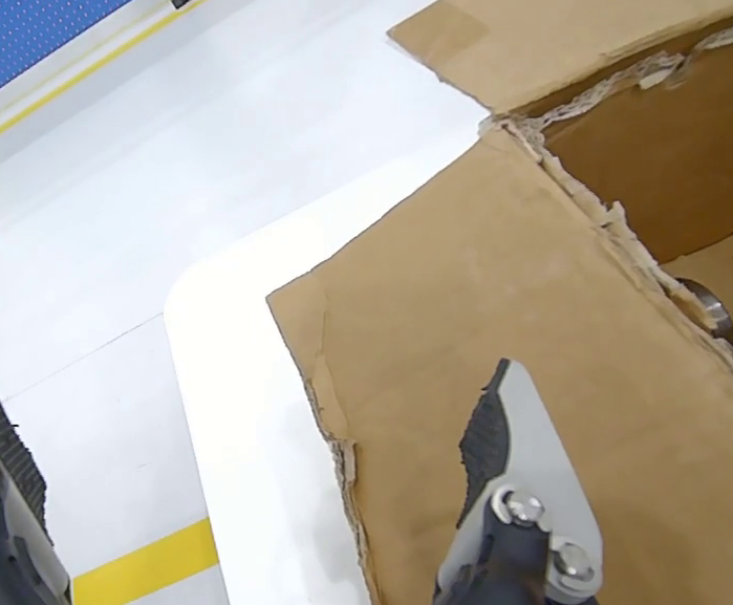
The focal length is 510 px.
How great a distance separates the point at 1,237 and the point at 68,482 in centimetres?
114.5

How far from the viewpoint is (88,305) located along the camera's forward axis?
53.49 inches

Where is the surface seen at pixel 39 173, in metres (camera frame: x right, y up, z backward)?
(-1.322, 0.550, -1.848)

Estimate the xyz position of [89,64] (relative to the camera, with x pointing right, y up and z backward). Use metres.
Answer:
(-1.340, 1.200, -2.299)

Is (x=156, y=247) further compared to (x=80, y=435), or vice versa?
(x=156, y=247)

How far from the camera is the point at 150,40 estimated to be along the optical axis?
2.24 m

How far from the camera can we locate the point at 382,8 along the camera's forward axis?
1.87 metres

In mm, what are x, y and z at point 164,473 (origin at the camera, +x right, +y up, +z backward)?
(-433, -375, -1019)

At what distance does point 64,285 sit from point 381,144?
1043 millimetres

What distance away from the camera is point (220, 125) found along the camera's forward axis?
1.70 meters

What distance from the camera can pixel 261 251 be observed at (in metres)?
0.51

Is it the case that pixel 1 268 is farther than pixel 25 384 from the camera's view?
Yes

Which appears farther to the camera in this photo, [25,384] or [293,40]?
[293,40]

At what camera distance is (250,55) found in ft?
6.29

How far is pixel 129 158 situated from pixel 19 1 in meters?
1.16

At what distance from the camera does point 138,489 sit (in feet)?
3.30

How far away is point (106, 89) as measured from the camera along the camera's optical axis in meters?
2.09

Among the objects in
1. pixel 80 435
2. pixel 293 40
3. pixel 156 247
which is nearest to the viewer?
pixel 80 435

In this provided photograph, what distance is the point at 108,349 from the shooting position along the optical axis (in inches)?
49.00

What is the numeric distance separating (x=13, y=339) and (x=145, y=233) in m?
0.53

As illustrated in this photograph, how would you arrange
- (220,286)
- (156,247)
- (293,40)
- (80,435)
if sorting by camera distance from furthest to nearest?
1. (293,40)
2. (156,247)
3. (80,435)
4. (220,286)

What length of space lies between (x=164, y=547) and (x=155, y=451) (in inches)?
8.28

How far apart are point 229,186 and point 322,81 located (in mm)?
496
